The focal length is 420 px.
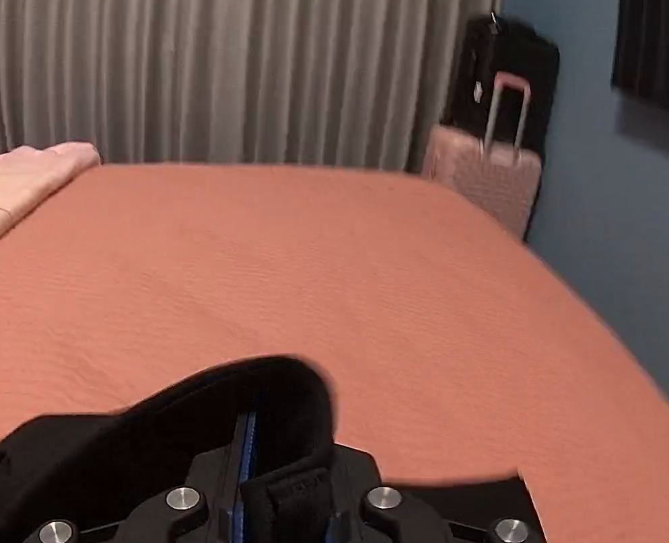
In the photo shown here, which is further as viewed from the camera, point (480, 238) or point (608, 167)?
point (608, 167)

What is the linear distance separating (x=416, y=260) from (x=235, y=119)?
1.104m

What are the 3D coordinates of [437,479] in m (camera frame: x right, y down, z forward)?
(0.100, 0.186, 0.339)

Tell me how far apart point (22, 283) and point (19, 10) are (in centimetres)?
157.3

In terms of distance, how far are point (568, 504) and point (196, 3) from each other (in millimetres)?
1745

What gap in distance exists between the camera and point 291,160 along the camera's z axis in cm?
169.1

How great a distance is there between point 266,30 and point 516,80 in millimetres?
974

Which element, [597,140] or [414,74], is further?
[414,74]

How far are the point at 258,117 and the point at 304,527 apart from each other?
1664 mm

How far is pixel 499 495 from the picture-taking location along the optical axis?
30.7cm

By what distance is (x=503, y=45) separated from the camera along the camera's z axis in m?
1.361

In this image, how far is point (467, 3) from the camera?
5.154 feet

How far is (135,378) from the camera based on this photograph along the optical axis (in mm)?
391

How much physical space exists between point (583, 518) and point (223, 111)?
1.627 metres

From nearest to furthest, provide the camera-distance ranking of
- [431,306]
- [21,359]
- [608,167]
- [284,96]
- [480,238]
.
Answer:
1. [21,359]
2. [431,306]
3. [480,238]
4. [608,167]
5. [284,96]

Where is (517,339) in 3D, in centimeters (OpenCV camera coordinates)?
(27.2, 9.3, 56.9)

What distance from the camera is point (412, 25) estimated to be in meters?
1.523

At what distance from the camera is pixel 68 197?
0.816 meters

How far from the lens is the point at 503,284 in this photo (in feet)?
2.355

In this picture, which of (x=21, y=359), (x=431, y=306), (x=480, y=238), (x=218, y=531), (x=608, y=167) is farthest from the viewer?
(x=608, y=167)

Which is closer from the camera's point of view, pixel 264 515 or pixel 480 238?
pixel 264 515

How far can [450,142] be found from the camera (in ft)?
4.848

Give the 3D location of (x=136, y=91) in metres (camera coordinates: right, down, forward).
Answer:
(-0.757, -0.742, 1.412)
